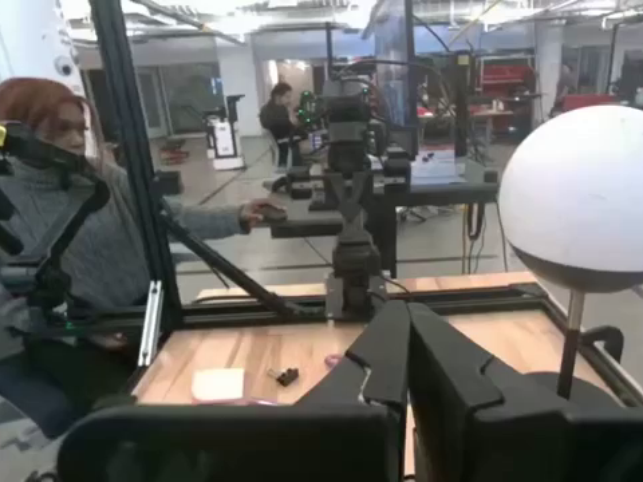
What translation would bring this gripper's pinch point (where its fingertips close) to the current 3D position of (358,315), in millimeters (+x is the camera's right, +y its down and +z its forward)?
(51, 124, 723)

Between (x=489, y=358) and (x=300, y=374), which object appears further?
(x=300, y=374)

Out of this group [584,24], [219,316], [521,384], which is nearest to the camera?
[521,384]

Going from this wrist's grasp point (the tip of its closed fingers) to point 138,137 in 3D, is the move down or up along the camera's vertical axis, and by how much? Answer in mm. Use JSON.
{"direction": "up", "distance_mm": 190}

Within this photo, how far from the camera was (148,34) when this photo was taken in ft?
14.26

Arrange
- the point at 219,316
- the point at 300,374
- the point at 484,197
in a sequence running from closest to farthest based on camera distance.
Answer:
the point at 300,374 → the point at 219,316 → the point at 484,197

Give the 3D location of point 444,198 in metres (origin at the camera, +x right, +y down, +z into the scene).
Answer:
(0.359, -0.123, 1.236)

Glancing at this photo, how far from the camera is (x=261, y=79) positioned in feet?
14.49

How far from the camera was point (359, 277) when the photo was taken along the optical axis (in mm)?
823

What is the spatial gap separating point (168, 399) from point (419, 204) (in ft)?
2.79

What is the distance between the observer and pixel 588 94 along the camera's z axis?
385.3 cm

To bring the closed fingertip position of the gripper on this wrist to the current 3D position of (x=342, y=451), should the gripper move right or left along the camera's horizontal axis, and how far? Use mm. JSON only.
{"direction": "left", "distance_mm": 20}

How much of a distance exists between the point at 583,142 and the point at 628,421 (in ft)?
1.45

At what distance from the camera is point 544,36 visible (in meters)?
3.82

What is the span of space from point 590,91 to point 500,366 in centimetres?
474.8

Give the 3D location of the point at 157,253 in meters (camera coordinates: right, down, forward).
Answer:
(-0.292, 0.023, 0.811)

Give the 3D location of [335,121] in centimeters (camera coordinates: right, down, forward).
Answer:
(2.2, -17.4, 63.1)

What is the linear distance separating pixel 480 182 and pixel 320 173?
74.8 cm

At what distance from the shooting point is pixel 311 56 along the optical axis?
431.2 centimetres

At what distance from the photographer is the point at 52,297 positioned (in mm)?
874

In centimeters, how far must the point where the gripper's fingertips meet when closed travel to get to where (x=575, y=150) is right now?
38.1

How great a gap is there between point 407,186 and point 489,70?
393.0 cm

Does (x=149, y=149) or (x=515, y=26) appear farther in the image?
(x=515, y=26)

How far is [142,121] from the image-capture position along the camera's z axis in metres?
0.75

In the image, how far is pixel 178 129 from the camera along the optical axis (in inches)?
180.92

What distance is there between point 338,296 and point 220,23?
425.3 cm
